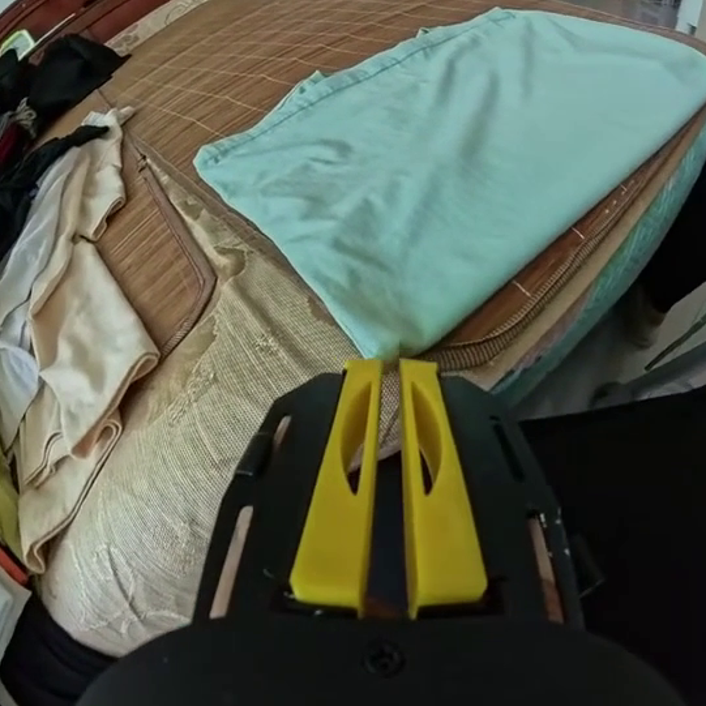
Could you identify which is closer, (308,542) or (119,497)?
(308,542)

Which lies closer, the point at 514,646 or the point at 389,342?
the point at 514,646

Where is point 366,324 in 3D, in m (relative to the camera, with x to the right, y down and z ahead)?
(0.009, -0.020, 0.257)

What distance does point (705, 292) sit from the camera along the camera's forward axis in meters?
0.98

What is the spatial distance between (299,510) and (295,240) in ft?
0.90

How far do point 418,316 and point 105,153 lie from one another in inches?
34.06

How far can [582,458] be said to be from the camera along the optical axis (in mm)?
219

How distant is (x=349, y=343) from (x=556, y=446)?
174 mm

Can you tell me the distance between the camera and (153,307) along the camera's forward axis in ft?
1.35

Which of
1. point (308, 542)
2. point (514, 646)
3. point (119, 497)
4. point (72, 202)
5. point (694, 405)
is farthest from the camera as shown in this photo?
point (72, 202)

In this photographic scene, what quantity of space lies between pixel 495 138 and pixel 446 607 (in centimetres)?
41.9

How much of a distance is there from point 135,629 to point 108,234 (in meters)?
0.58

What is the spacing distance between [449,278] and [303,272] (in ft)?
0.37

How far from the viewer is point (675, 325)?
936 millimetres

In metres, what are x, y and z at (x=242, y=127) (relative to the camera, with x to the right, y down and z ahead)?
(-0.199, -0.394, 0.567)

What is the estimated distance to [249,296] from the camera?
342 mm

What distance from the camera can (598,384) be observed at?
960 millimetres

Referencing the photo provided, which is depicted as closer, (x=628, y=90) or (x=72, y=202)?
(x=628, y=90)

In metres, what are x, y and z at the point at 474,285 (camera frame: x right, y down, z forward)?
(0.090, -0.052, 0.264)

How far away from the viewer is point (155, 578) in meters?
0.25

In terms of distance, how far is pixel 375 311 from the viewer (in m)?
0.26

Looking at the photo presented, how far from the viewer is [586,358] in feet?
3.29

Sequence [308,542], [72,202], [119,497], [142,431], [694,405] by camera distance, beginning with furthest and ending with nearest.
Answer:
[72,202] → [142,431] → [119,497] → [694,405] → [308,542]
